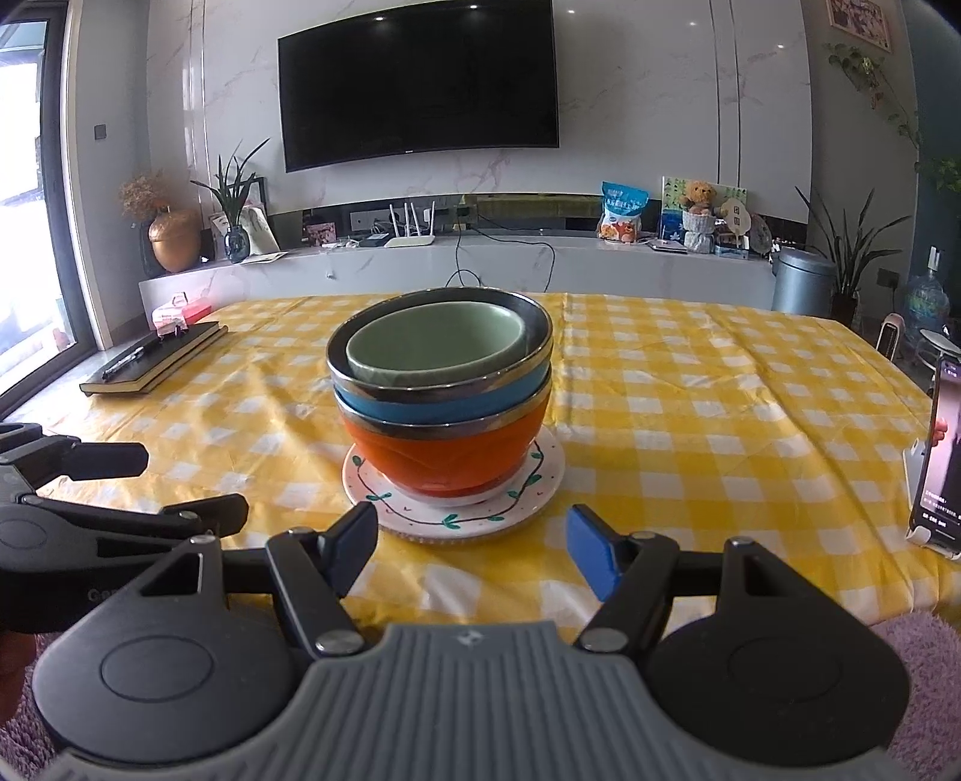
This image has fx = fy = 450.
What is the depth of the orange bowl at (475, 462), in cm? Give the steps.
Physical size ≈ 9.5 cm
Edges: (358, 452), (536, 432)
Size in pixels = √((536 - 358)² + (452 - 432)²) = 179 px
Depth = focal length × physical size / size in pixels = 450 × 9.5 / 179 = 23.9 cm
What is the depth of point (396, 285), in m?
1.698
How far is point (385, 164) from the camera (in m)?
1.692
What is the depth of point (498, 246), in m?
1.572
